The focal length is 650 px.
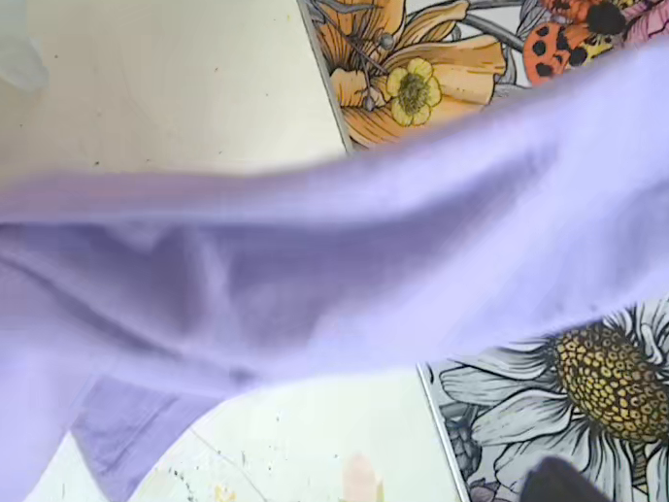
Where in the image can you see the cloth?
[119, 295]

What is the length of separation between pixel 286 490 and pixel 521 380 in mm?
288

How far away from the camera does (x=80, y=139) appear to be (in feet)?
1.287

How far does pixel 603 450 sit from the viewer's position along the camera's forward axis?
663mm

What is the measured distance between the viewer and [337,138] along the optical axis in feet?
2.003

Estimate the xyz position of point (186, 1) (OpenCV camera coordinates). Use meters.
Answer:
(-0.118, -0.185, 0.484)

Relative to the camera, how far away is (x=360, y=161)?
0.559 feet

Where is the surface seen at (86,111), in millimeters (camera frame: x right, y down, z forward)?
(-163, -85, 399)

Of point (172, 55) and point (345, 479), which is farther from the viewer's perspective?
point (345, 479)

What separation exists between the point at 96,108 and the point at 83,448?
0.632 ft

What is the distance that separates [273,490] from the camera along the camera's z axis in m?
0.479

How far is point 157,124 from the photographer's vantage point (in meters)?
0.443

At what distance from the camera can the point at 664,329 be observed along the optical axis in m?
0.603

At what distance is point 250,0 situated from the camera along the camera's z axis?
0.546 meters

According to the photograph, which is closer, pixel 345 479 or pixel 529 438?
pixel 345 479

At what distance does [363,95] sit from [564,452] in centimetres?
36.4

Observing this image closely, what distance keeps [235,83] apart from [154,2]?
0.296 ft

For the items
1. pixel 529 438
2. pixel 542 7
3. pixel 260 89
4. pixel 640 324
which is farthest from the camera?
pixel 529 438
